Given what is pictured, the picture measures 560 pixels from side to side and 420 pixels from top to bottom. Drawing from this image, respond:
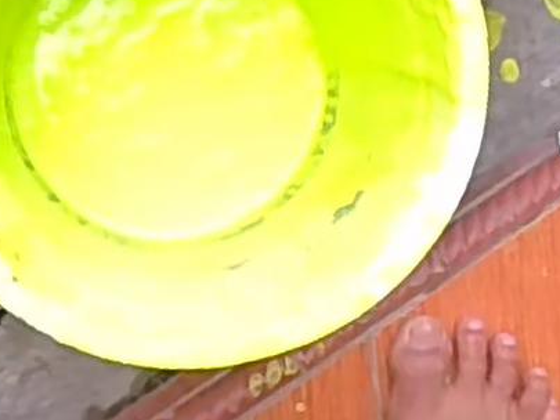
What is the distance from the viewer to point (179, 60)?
1.805ft

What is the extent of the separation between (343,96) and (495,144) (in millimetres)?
122

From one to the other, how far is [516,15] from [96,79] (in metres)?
0.258

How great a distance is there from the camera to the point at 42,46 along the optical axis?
0.519m

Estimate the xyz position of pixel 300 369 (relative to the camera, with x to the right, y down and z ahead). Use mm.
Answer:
(11, 88, 547)

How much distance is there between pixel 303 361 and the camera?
0.548 meters

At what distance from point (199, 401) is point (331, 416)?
0.074 meters

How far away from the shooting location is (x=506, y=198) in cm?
56.0

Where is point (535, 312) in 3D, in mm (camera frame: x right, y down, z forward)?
(145, 58, 566)

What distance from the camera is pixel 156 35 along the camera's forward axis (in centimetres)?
54.4

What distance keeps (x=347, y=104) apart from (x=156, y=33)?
115 millimetres

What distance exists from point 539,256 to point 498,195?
0.134ft

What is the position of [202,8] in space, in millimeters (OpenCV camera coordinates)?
(-44, -114, 545)

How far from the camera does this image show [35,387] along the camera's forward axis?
0.578 m

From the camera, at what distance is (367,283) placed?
0.391 metres

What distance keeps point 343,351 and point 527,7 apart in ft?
0.781

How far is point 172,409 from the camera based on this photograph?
1.830ft

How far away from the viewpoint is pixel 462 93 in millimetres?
397
